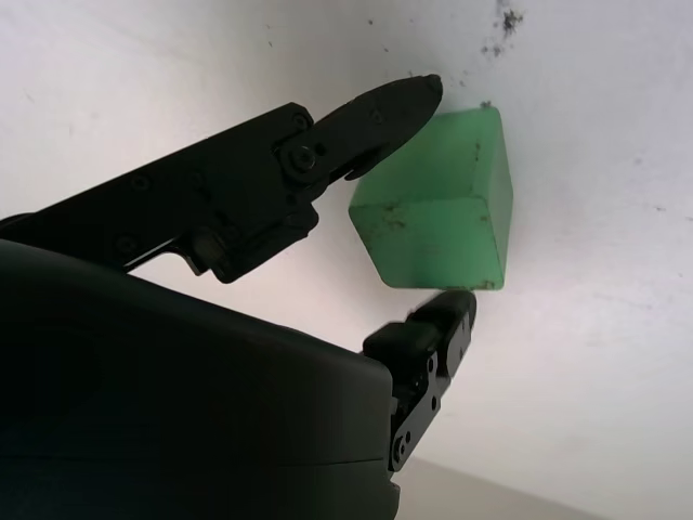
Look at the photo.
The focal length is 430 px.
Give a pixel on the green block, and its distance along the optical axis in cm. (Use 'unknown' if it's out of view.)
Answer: (439, 206), 13.7 centimetres
